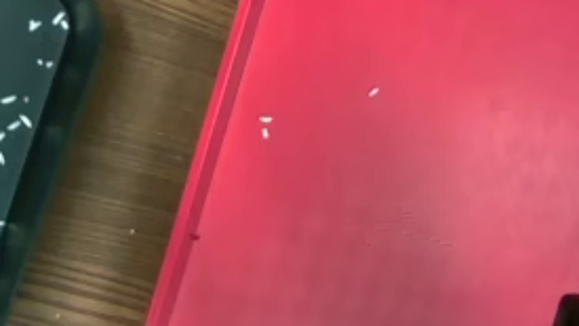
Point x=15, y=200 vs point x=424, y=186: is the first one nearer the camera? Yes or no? yes
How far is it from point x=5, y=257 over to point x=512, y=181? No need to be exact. approximately 26 cm
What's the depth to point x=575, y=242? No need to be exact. approximately 40 cm
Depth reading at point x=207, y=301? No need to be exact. approximately 33 cm
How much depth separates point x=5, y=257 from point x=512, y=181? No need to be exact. approximately 9 cm
